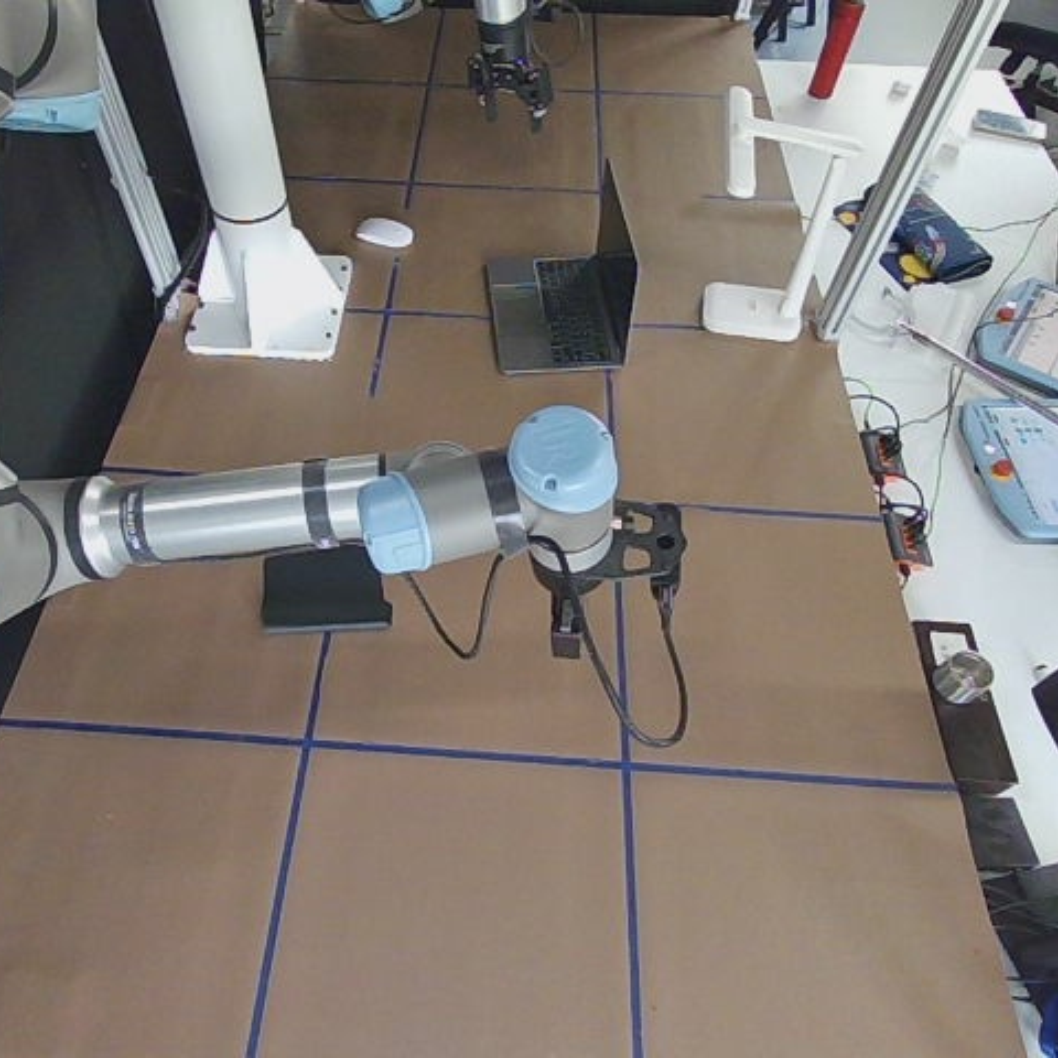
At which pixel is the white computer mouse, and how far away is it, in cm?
(371, 230), 159.7 cm
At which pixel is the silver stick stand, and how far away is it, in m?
(1050, 411), 1.426 m
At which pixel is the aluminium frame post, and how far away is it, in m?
(966, 36), 1.022 m
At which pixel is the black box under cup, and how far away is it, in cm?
(977, 750), 105.7 cm
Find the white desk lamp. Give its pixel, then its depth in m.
(730, 309), 1.453 m
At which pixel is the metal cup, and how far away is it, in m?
(959, 677), 1.081 m
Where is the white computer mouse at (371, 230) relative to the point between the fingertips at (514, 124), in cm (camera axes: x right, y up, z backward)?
-26.5, -8.9, -24.6
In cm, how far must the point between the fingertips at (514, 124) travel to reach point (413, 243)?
31.8
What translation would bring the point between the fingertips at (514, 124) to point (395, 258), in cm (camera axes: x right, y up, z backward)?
-21.5, -15.6, -21.3
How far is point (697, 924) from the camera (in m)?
0.907
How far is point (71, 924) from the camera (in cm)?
90.8
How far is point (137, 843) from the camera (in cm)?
95.5
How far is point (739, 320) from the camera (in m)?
1.444
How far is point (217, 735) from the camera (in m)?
1.031
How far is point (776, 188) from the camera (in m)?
1.703
